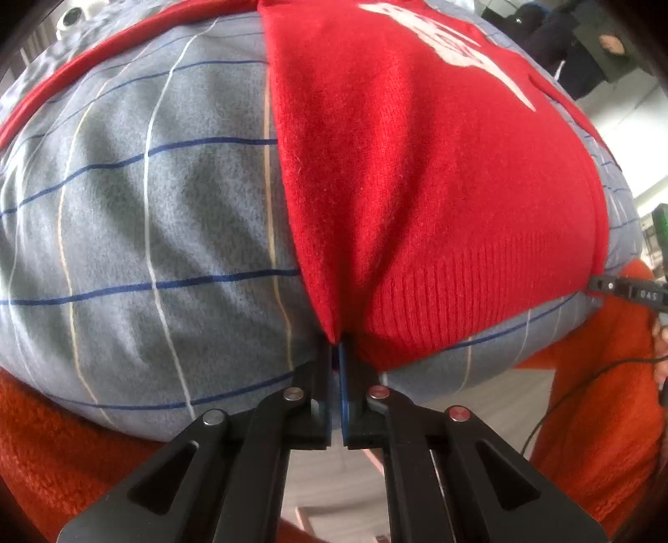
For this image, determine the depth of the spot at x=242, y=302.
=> 9.1 centimeters
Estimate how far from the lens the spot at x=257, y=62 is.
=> 9.2 centimeters
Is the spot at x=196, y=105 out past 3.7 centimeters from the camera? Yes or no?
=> Yes
